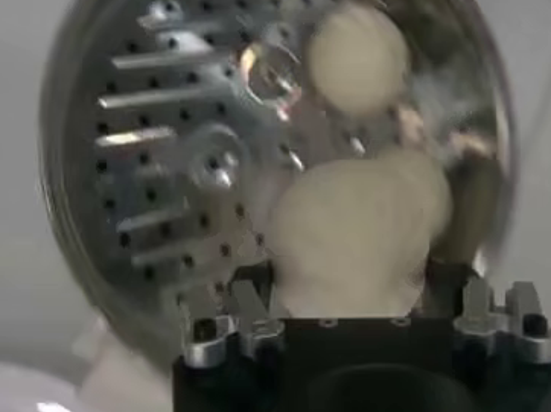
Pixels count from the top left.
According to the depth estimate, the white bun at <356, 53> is 33.5 centimetres from the camera.
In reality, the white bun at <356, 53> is 7.7 centimetres wide.
